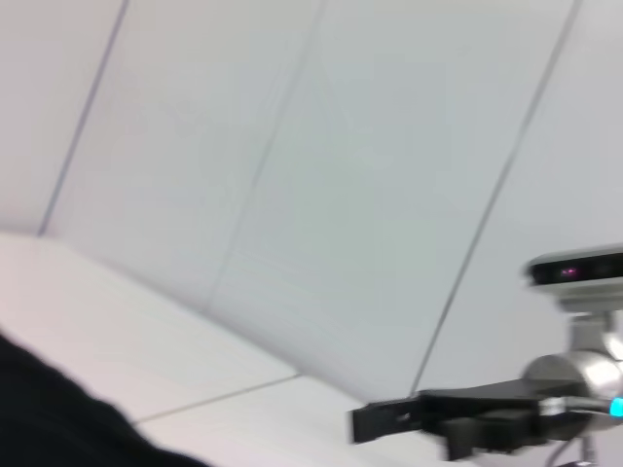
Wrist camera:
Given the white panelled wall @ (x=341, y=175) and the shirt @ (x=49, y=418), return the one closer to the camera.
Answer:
The shirt
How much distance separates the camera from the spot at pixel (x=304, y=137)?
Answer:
About 100.2 cm
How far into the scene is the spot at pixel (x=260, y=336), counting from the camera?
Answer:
About 99.9 cm
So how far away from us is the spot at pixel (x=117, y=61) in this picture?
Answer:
About 117.2 cm
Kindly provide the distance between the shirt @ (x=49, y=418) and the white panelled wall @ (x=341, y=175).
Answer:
About 59.3 cm
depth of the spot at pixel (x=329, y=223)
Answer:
About 97.1 cm
